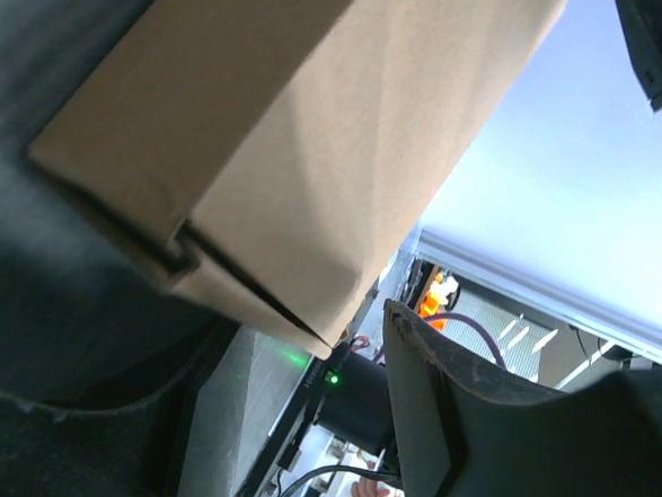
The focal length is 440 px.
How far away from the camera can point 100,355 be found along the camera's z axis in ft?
0.306

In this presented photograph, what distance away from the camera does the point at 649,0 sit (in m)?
0.171

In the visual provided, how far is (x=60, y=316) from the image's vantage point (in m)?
0.078

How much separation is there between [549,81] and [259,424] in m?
0.362

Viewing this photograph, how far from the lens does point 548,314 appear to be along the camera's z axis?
2.065 feet

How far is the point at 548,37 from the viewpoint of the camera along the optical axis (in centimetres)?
34.7

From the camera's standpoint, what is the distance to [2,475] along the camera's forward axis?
0.120 ft

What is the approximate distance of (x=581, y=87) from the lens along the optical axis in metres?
0.373

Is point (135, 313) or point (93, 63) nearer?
point (93, 63)

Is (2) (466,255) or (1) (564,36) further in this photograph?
(2) (466,255)

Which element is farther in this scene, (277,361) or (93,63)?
(277,361)

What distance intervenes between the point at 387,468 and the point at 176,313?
0.257m

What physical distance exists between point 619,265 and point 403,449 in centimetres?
54.8

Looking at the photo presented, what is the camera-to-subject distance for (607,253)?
0.532m

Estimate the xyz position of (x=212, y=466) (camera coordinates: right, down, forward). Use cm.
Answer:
(-2.4, 4.5, 9.0)

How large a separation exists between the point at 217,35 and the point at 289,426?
0.966ft

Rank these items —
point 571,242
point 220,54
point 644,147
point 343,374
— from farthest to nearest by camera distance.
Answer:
1. point 571,242
2. point 644,147
3. point 343,374
4. point 220,54

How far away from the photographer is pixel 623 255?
20.65 inches

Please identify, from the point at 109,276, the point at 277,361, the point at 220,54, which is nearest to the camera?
the point at 220,54

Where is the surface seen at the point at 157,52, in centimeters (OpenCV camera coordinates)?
(-2.5, -2.8, 6.2)

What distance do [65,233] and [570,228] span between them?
1.846ft

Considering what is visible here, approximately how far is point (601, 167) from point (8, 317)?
19.61 inches

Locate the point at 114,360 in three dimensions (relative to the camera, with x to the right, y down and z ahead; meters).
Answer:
(-0.049, 0.025, 0.099)
